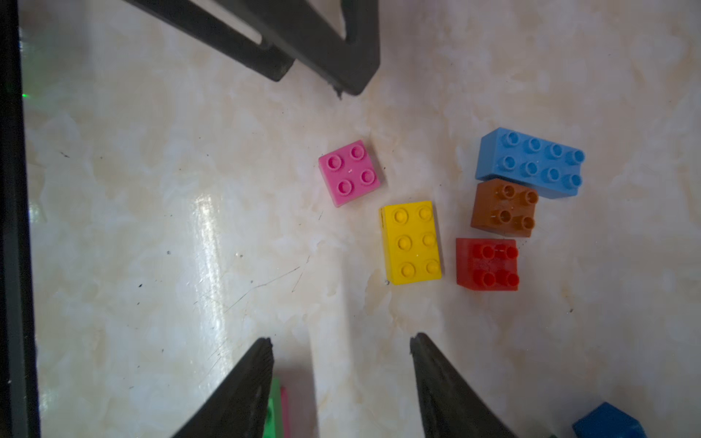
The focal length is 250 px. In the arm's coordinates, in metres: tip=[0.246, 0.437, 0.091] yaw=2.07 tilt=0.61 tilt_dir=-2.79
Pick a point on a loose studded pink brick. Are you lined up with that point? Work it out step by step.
Loose studded pink brick: pixel (349, 173)
Where the gripper would land, going straight down: (333, 308)
Error right in the image ≈ 0.008 m
Error up in the image ≈ 0.083 m
Image right, in the arm's axes = (cos(yaw), sin(yaw)) = (cos(2.07), sin(2.07)) = (-0.479, 0.878)
Image up, in the arm's axes = (-sin(yaw), cos(yaw)) = (-0.878, -0.479)
Move = error right × image right + error up × image up = 0.008 × (-0.479, 0.878) + 0.083 × (-0.878, -0.479) = (-0.077, -0.033) m
Target = tip + move = (0.246, 0.437) + (-0.077, -0.033) = (0.169, 0.404) m
Length of the move = √((-0.077)² + (-0.033)²) = 0.084 m
Lined up (within 0.02 m)? 0.084 ≥ 0.02, so no
